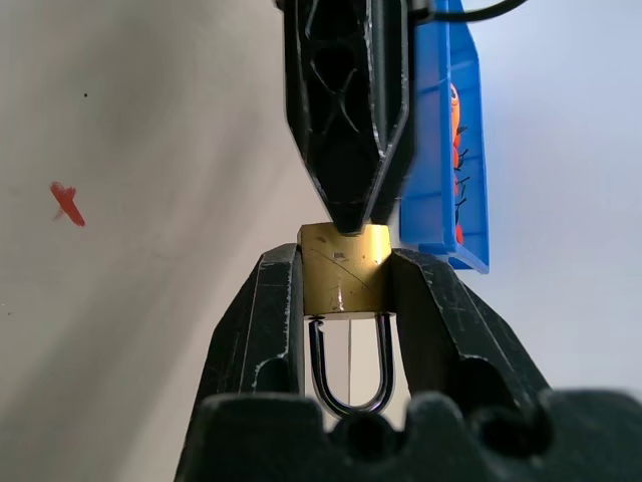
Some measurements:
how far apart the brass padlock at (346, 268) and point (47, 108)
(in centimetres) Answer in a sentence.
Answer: The brass padlock at (346, 268) and point (47, 108) are 11.9cm apart.
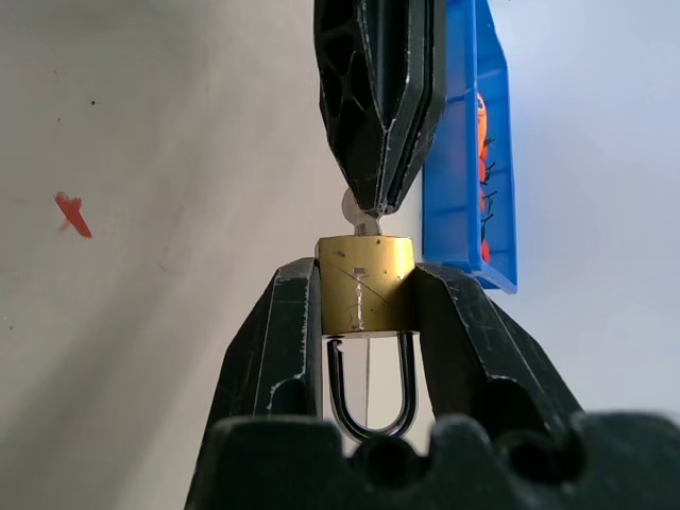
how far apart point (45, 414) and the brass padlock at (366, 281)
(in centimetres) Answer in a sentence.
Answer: Point (45, 414) and the brass padlock at (366, 281) are 10.9cm apart.
